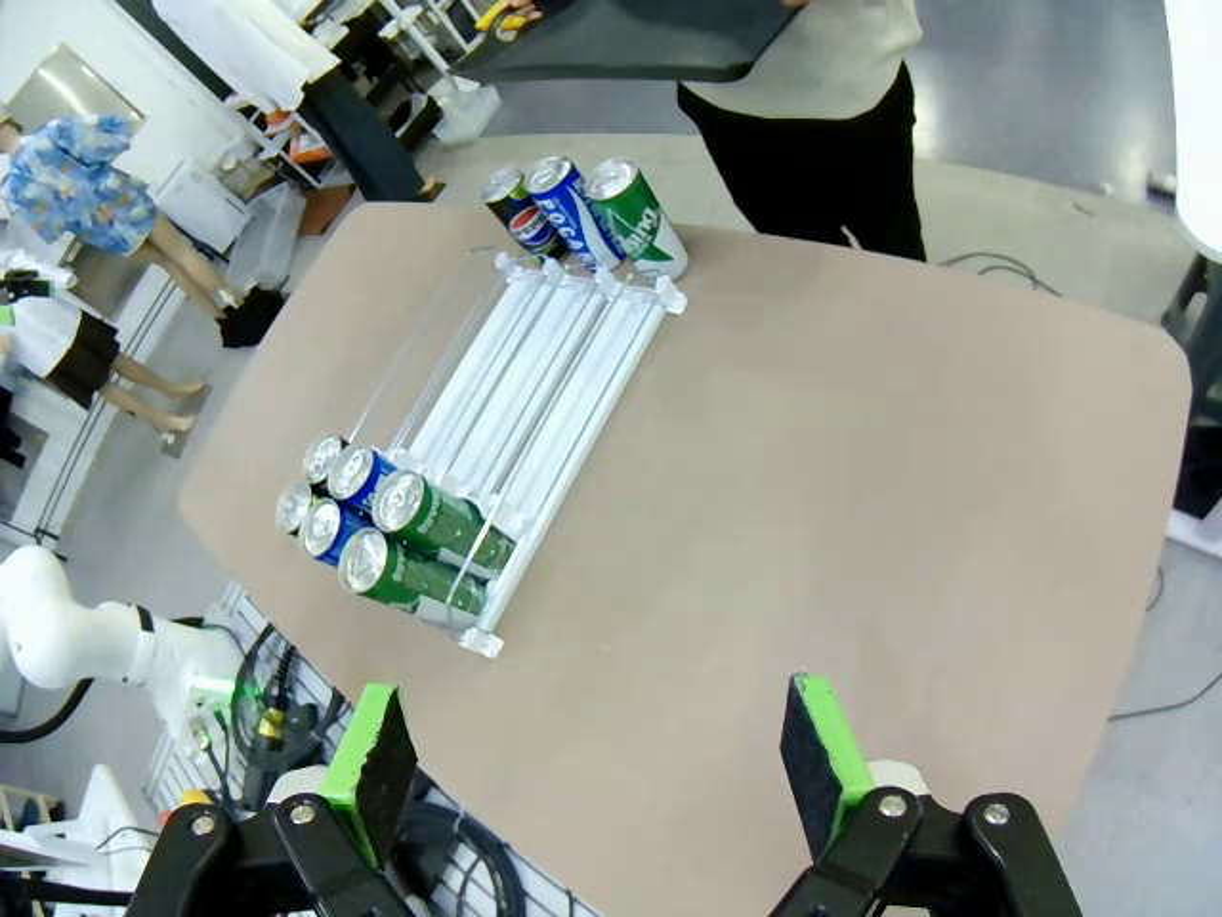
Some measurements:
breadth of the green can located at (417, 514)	50 mm.
